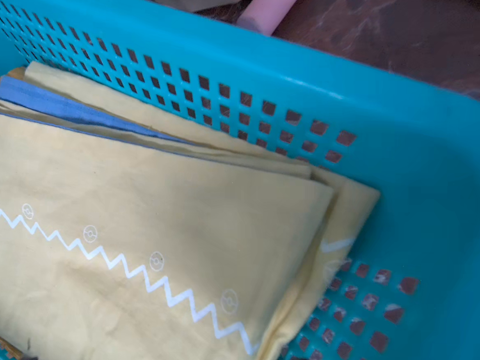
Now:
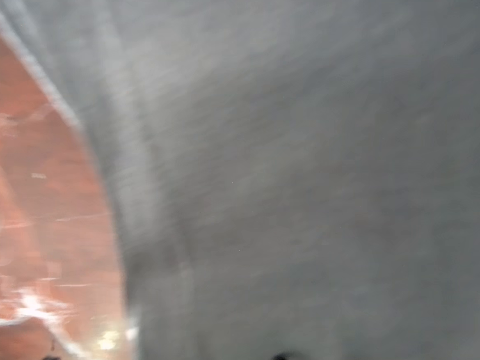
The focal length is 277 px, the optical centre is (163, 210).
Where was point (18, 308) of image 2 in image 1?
out of view
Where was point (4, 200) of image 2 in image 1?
out of view
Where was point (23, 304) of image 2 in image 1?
out of view
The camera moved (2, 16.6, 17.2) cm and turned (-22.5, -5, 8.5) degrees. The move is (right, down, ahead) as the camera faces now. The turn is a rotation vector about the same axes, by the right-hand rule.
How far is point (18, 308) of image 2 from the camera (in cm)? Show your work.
In image 1: out of view, so can't triangulate
Depth by eye ≈ 17.0 cm
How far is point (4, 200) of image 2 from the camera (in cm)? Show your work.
In image 1: out of view, so can't triangulate
Depth by eye ≈ 14.8 cm
